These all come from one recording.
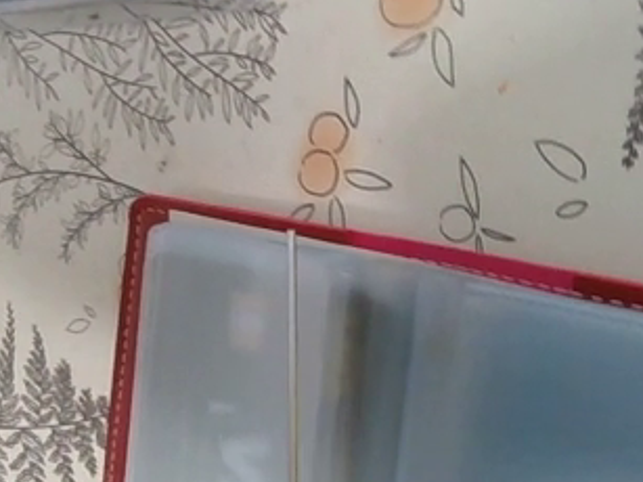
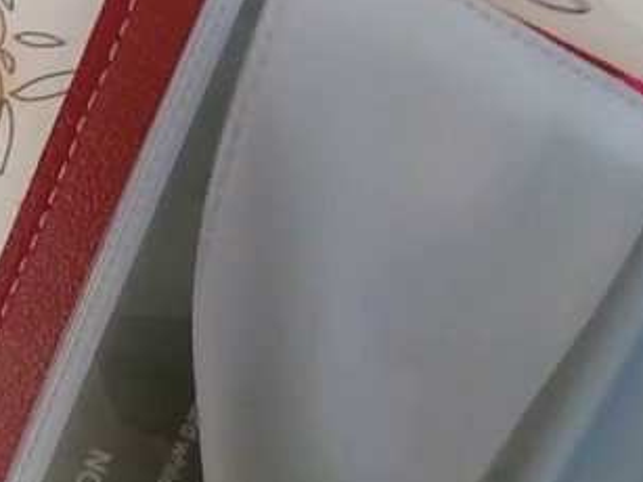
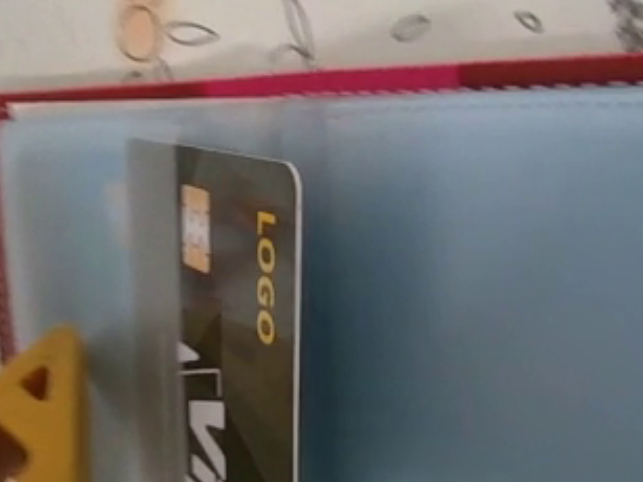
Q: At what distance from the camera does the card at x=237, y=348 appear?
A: The image puts the card at x=237, y=348 at a depth of 0.103 m.
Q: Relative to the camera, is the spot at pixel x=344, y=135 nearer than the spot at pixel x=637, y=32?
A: No.
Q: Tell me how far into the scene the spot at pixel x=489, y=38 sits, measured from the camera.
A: The distance between the lens and the spot at pixel x=489, y=38 is 0.103 m.
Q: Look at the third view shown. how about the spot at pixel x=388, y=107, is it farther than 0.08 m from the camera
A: Yes.
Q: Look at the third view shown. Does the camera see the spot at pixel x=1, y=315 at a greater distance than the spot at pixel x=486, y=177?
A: Yes.
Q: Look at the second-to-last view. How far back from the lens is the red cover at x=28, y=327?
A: As far as I can tell, the red cover at x=28, y=327 is 0.096 m from the camera.
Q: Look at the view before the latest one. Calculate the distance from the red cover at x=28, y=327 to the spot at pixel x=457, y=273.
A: The actual distance between the red cover at x=28, y=327 and the spot at pixel x=457, y=273 is close to 0.050 m.
